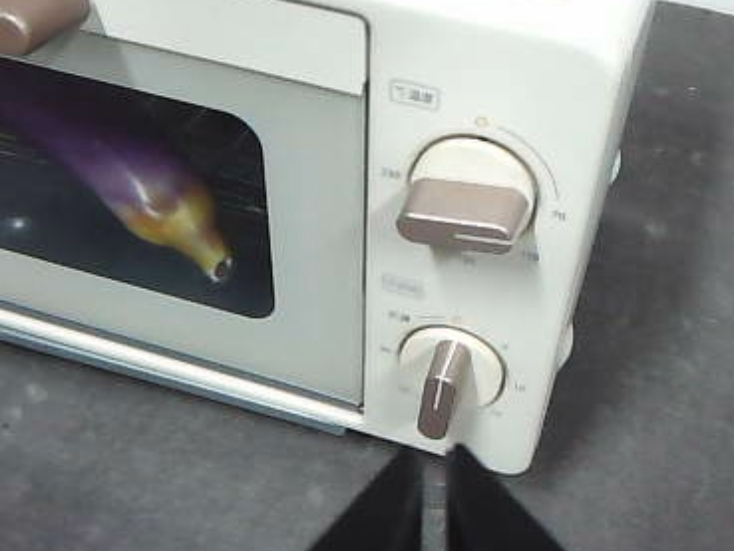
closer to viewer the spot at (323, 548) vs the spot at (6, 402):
the spot at (323, 548)
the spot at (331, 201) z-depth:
269 mm
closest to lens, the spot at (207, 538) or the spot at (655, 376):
the spot at (207, 538)
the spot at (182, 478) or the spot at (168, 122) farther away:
the spot at (182, 478)
